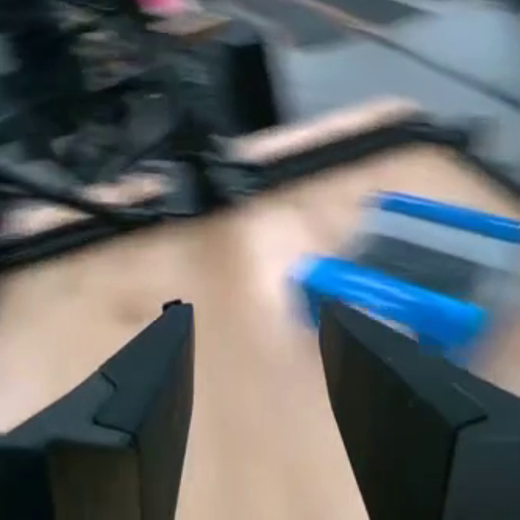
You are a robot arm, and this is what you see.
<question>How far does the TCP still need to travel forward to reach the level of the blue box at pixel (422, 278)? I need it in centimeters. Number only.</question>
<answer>35.9</answer>
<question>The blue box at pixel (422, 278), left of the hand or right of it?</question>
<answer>right</answer>
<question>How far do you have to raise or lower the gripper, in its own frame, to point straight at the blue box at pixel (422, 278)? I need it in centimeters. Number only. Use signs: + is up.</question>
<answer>-15.6</answer>
